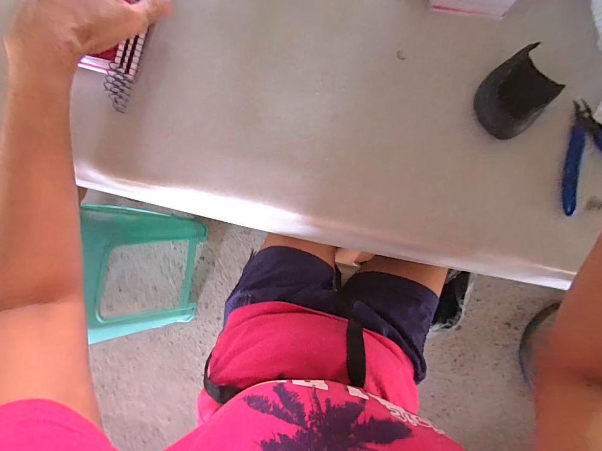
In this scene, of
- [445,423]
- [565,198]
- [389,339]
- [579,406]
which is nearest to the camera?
[579,406]

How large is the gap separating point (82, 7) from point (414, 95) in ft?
1.020

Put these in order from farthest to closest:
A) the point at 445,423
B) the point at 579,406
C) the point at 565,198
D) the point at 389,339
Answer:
the point at 445,423 > the point at 389,339 > the point at 565,198 > the point at 579,406

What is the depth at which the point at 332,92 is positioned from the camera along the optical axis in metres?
0.344

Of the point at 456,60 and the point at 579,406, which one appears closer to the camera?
the point at 579,406

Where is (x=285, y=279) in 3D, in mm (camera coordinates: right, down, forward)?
(-24, 84, 480)

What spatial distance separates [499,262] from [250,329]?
1.050 ft

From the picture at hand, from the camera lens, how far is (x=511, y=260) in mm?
337

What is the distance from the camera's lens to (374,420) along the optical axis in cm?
24.5

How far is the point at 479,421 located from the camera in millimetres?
1010

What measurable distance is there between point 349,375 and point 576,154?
34.5 centimetres

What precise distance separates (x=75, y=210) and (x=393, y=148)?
0.313 metres

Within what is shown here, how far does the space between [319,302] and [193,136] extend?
0.281 m

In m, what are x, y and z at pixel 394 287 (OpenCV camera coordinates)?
(0.149, 0.101, 0.491)

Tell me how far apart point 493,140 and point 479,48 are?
10.7 centimetres

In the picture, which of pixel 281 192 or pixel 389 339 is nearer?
pixel 281 192

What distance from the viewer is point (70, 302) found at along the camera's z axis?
0.270 meters

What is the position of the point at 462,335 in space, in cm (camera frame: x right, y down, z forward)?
(57.5, 39.3, 108.2)

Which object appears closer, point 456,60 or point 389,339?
point 456,60

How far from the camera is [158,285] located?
1089mm

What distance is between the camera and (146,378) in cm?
105.4

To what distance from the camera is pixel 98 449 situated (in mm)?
187

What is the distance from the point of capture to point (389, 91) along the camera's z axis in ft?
1.131
